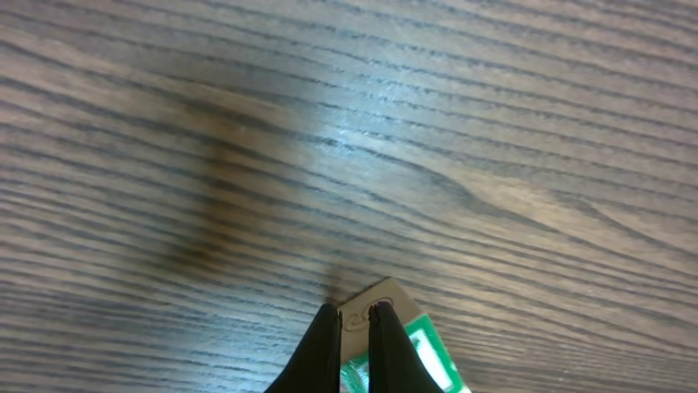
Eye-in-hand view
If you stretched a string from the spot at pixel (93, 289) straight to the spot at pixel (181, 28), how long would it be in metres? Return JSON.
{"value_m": 0.085}
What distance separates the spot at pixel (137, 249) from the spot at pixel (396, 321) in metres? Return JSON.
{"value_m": 0.083}
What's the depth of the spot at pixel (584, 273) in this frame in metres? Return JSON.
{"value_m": 0.147}
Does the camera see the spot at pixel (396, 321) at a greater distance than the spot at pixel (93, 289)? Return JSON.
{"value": false}
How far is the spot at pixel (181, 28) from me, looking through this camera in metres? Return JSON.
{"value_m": 0.105}
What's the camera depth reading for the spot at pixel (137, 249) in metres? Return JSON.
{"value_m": 0.110}
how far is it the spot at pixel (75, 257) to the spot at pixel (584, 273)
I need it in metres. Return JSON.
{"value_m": 0.187}
